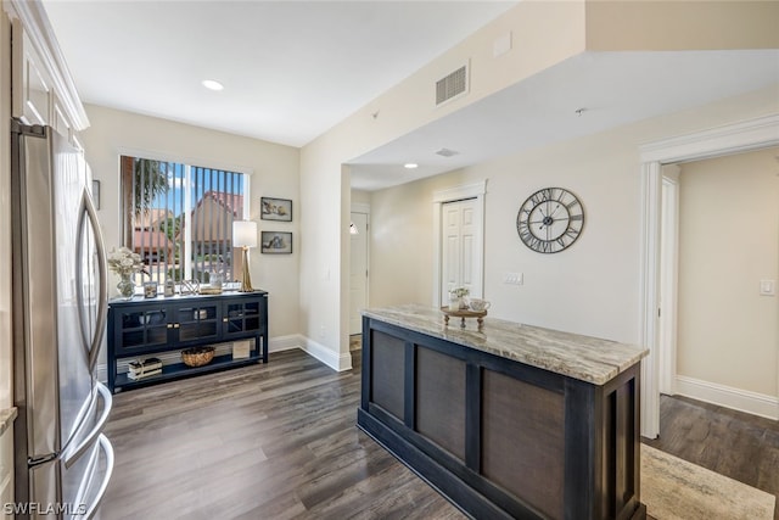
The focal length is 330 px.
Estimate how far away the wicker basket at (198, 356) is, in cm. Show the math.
Edge pixels: (181, 359), (215, 354)
Actual size ≈ 39.9 cm
Size in pixels = √((215 − 181)² + (359 − 354)²) = 34 px
Distance from the camera = focal length × actual size / size in pixels = 330 × 39.9 / 34 = 387.3 cm
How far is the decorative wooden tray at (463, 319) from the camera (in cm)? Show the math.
Edge pixels: (440, 310), (487, 313)
Actual size ≈ 29.8 cm
Size in pixels = √((487 − 440)² + (313 − 310)²) = 47 px
Distance from the camera = focal length × actual size / size in pixels = 330 × 29.8 / 47 = 209.2 cm
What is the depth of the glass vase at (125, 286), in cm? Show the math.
Edge pixels: (126, 274), (126, 298)
Actual size ≈ 24.5 cm
Size in pixels = 298 − 274 = 24 px
Distance from the camera = focal length × actual size / size in pixels = 330 × 24.5 / 24 = 336.9 cm
